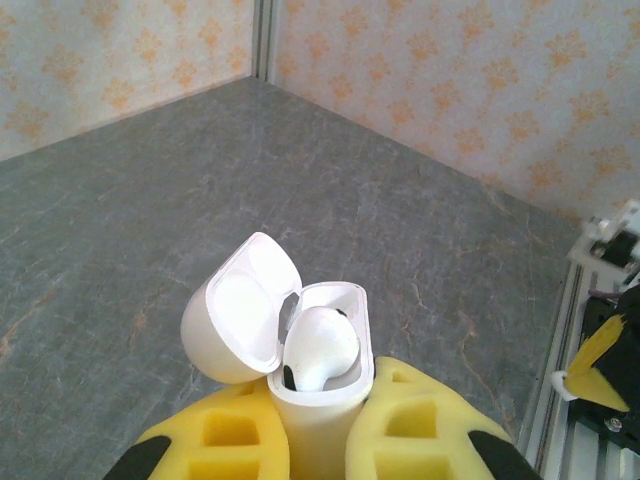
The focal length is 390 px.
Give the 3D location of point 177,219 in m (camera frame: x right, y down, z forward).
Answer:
(-0.177, -0.028, 0.504)

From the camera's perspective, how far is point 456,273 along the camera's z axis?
516 mm

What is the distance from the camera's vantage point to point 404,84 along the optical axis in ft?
2.42

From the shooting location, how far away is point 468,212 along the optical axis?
0.62 m

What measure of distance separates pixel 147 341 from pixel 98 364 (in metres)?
0.04

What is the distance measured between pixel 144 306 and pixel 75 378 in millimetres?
89

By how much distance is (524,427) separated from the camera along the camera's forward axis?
0.38 meters

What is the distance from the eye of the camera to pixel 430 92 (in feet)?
2.36

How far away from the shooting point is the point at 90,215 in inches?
19.06

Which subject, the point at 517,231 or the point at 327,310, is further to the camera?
the point at 517,231

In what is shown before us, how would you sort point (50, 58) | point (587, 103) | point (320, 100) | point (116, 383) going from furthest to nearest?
point (320, 100) → point (587, 103) → point (50, 58) → point (116, 383)

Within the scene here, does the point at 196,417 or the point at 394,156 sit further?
the point at 394,156

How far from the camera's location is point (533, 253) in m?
0.57

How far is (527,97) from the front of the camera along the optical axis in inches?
25.05

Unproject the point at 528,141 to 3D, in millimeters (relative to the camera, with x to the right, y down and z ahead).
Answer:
(366, -170, 669)

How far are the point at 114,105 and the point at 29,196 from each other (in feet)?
0.76

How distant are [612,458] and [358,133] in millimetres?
592

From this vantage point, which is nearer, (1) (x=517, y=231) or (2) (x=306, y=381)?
(2) (x=306, y=381)

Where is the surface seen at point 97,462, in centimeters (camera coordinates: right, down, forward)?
(-16.7, 17.1, 30.0)

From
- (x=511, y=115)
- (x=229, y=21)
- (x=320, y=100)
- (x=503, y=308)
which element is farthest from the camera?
(x=320, y=100)

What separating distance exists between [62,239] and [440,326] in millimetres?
446

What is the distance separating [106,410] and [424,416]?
34.0 centimetres

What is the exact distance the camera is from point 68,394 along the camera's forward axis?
1.087 ft
